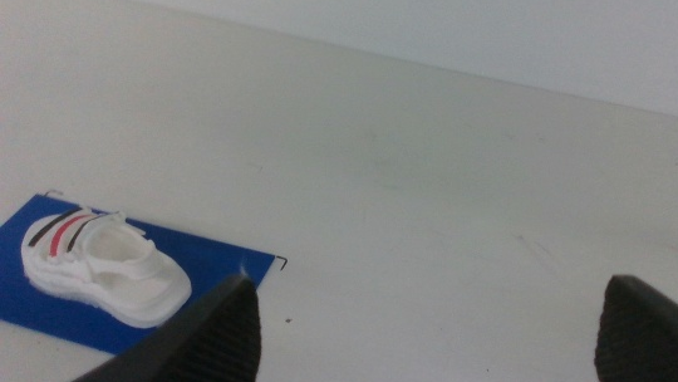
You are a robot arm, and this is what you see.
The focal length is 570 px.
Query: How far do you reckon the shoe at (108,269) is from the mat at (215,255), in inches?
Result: 2.9
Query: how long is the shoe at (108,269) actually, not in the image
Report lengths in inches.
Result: 4.6
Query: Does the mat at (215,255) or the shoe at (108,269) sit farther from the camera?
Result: mat
